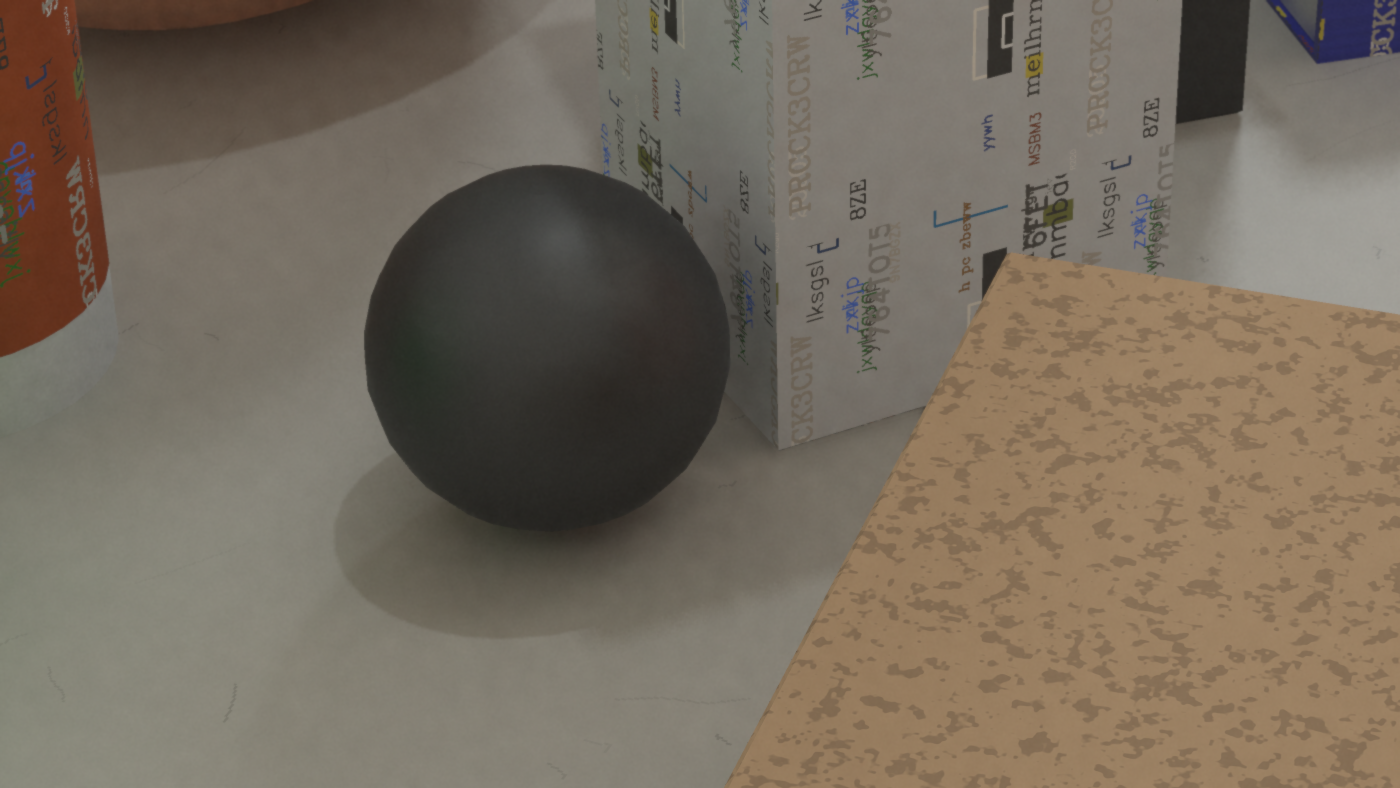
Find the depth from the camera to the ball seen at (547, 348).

537 mm

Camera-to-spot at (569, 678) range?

542 mm

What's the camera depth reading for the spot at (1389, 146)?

667 mm

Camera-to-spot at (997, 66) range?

570 mm

